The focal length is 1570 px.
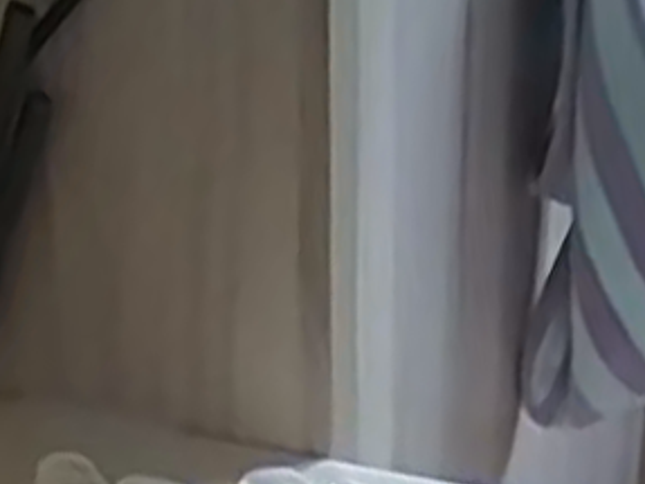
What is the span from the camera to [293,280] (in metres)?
0.67

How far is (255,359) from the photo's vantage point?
2.266ft

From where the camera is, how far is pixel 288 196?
65.7 centimetres

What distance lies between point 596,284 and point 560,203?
6.2 cm

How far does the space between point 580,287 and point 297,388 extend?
0.33 m

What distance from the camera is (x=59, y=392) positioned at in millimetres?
723

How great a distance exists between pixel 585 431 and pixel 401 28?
431 millimetres

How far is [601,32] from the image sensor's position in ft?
2.84

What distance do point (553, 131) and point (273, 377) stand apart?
0.32 m

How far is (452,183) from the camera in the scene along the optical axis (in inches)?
33.32

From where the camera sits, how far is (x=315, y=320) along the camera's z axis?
26.88 inches

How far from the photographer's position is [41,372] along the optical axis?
0.72 metres

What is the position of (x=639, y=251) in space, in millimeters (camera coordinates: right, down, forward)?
(190, 6, 957)

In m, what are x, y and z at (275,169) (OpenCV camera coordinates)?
(-0.020, -0.029, 0.653)

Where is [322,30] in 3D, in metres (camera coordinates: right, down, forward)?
(0.000, -0.083, 0.630)

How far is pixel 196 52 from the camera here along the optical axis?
64.5 cm
